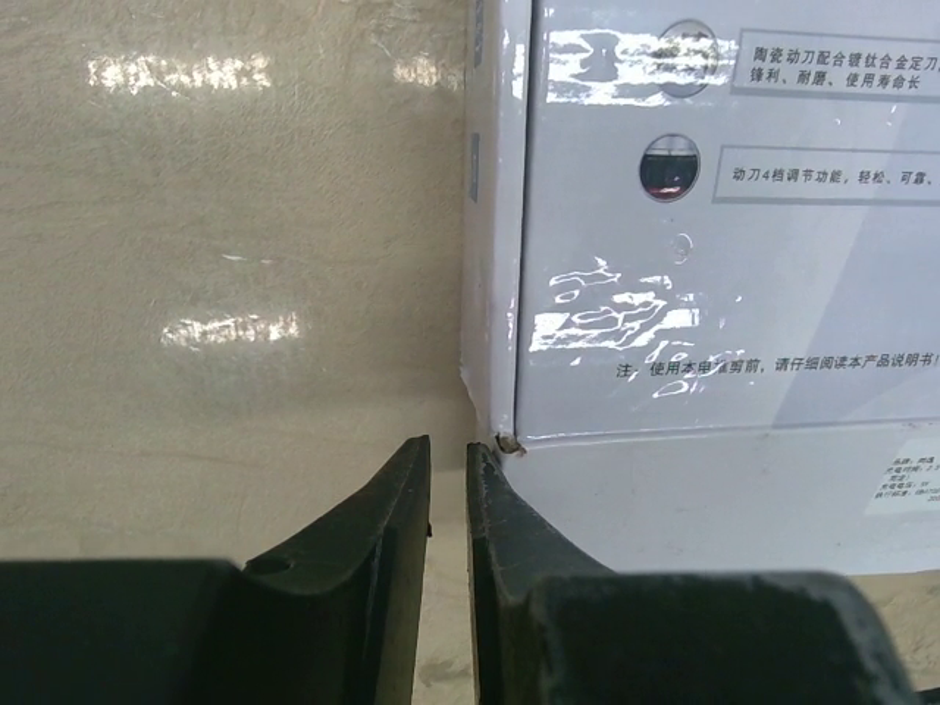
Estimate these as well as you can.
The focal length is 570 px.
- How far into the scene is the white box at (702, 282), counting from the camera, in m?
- About 0.13 m.
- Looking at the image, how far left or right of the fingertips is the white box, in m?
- Right: 0.06 m.
